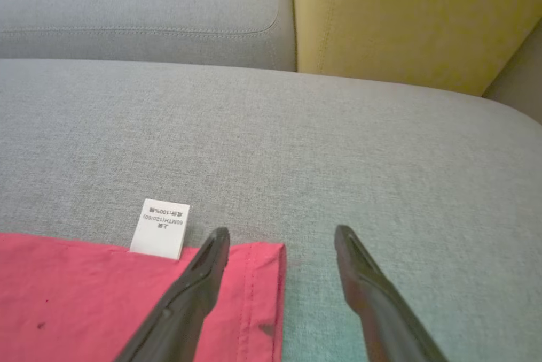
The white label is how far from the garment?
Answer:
56 millimetres
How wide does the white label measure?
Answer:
29 millimetres
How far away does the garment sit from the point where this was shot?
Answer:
132 millimetres
